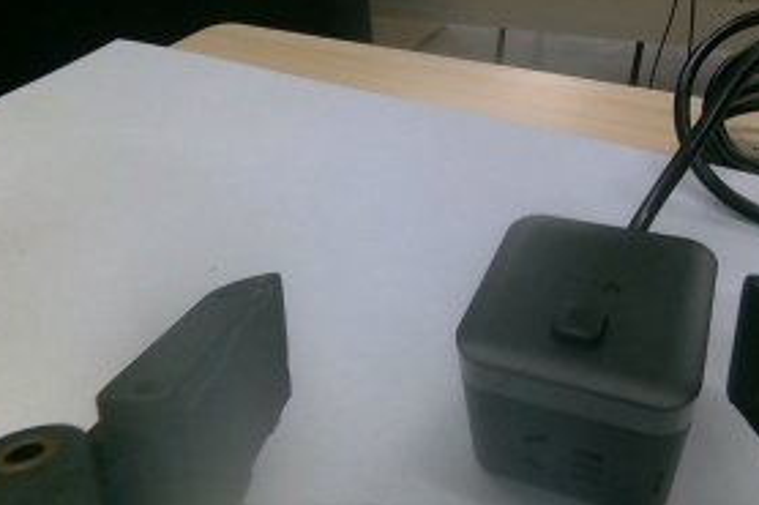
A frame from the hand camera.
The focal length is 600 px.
Query: How wide is the black cube power socket located at (588, 358) from the gripper's point of view? Use millimetres.
Result: Around 58 mm.
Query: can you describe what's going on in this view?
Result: a dark cube-shaped power socket with a button on top sits on a white surface, with its black cable coiled behind it. dark gripper fingers show at the left and right, and a light wood edge is visible at the back.
Query: Tell me the distance from the viewpoint to the black cube power socket located at (588, 358). Use millimetres.
Result: Around 140 mm.
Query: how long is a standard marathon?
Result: a marathon is about 42.2 kilometres long.
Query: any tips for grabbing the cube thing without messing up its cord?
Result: grip the sides of the body, don't pull the cord
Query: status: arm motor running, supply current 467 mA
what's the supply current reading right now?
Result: the supply current is 467 mA.
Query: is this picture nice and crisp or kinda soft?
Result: kinda soft and grainy
